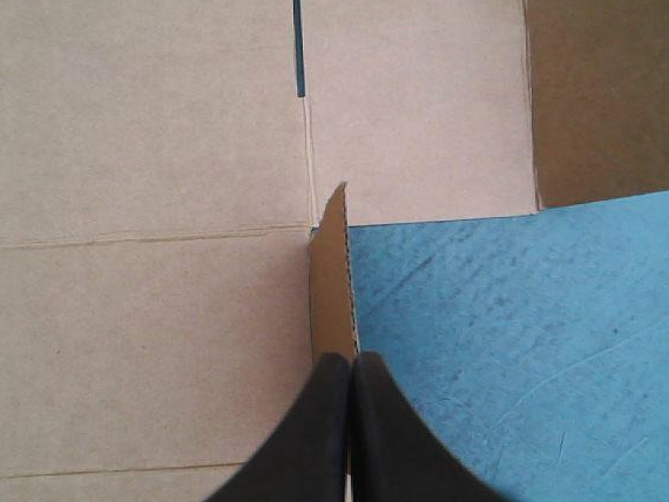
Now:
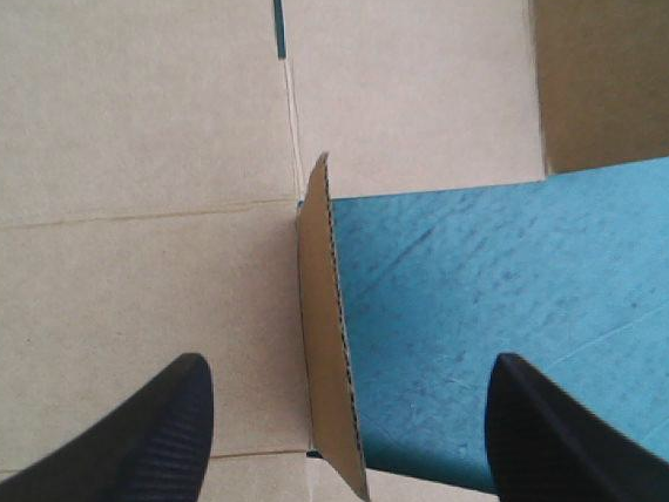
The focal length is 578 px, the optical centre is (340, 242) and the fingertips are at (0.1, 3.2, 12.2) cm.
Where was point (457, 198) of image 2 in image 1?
[456, 228]
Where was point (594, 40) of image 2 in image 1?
[584, 86]
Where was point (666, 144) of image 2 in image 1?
[644, 183]
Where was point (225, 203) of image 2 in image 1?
[244, 228]
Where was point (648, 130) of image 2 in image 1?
[629, 170]
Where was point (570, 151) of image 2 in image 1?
[560, 188]
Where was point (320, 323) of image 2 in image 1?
[331, 335]
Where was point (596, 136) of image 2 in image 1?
[583, 174]
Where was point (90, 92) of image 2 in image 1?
[125, 123]
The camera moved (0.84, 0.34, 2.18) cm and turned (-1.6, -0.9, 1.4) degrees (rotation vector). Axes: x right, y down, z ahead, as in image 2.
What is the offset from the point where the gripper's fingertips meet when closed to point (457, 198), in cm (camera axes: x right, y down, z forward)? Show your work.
Match in image 1: (456, 228)
Lens distortion: small
Without the rotation = (456, 228) rotated by (1.6, 0.9, -1.4) degrees = (465, 209)
Disparity in y = 209 - 198 = 11 px
Pixels from centre = 209 - 242 = -33 px
Depth = (focal length · move down - pixels from centre · move ahead) / disparity = (578 · 0.34 - (-33) · 2.18) / 11 = (196.52 - (-71.94)) / 11 = 268.46 / 11 = 24.4 cm
Right of the camera = (x - centre x) · depth / focal length = (457 - 340) · 24.4 / 578 = 4.9 cm
Down from the camera = (y - centre y) · depth / focal length = (198 - 242) · 24.4 / 578 = -1.9 cm
From the fingertips = (right, down, depth) - fingertips = (4.9, -1.9, 24.4) - (0.1, 3.2, 12.2) = (4.8, -5.1, 12.2) cm
Between the fingers? no
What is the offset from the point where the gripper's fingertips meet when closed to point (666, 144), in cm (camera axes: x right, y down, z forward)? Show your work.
Match in image 1: (644, 183)
Lens distortion: small, but the point shifts too little to triangulate reliably
Depth by eye ≈ 18.0 cm
Right of the camera ≈ 10.0 cm
Down from the camera ≈ -3.0 cm
From the fingertips = (right, down, depth) - fingertips = (10.0, -3.0, 18.0) - (0.1, 3.2, 12.2) = (9.9, -6.2, 5.8) cm
Between the fingers? no
